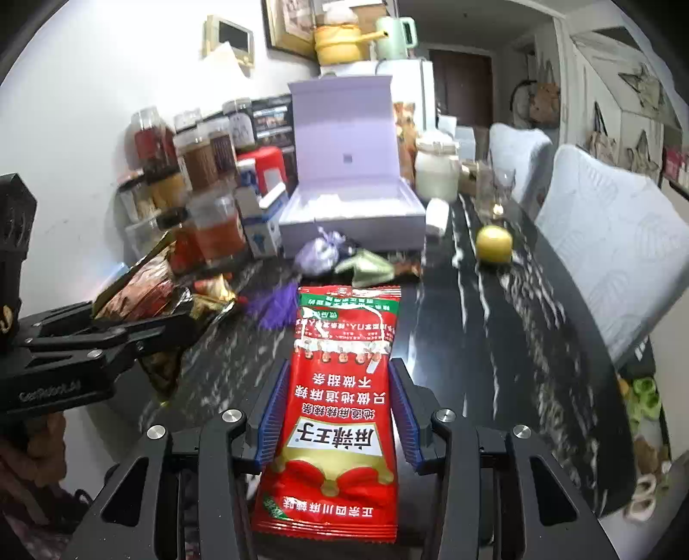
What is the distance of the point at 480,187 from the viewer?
1.505 feet

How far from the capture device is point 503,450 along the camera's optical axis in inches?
2.41

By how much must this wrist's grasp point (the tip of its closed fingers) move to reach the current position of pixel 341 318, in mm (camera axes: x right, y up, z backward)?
(0, 24, -3)

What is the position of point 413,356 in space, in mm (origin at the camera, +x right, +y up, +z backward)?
(71, -60, -244)

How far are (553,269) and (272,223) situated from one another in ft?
1.519

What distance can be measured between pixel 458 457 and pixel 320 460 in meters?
0.053

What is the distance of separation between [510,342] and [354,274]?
7.93 inches

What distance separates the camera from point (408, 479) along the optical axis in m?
0.156

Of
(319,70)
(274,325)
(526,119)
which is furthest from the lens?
(526,119)

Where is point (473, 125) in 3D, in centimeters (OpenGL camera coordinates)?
(193.1, 242.5, -288.4)

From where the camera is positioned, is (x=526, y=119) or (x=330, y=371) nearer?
(x=330, y=371)

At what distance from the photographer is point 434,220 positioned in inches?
16.64

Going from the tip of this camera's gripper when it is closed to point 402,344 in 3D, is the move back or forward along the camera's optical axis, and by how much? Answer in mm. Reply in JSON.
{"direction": "forward", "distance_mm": 127}

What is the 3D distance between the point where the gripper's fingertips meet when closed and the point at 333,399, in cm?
2.5

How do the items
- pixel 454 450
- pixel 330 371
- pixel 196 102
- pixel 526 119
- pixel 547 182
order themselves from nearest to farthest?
pixel 454 450 < pixel 330 371 < pixel 196 102 < pixel 547 182 < pixel 526 119

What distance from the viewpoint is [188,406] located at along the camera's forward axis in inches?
8.46

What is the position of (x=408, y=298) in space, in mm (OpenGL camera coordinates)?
(83, -6, -309)

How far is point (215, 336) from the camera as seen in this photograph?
28.9cm

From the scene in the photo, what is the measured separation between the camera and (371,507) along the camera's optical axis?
72 mm

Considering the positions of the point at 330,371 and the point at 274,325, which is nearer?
the point at 330,371

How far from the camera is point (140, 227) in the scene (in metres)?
0.357

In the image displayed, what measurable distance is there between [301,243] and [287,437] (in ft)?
1.084

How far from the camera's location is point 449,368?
22.7 cm

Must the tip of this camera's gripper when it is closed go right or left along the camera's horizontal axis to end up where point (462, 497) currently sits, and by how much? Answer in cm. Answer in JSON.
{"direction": "right", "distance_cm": 2.8}

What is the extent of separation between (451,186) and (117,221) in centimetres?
66.9

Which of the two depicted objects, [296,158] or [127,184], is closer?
[127,184]

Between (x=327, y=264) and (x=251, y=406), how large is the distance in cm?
26.5
